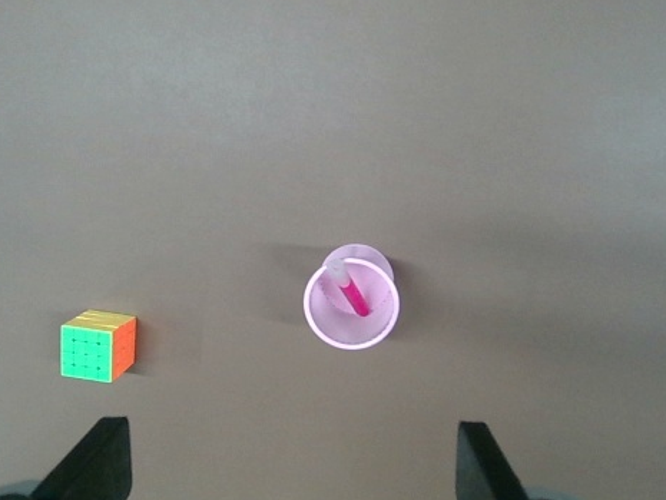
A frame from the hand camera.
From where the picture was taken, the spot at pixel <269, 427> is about 666 mm away.
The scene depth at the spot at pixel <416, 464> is 656 mm.
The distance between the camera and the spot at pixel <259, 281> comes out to 634 mm.
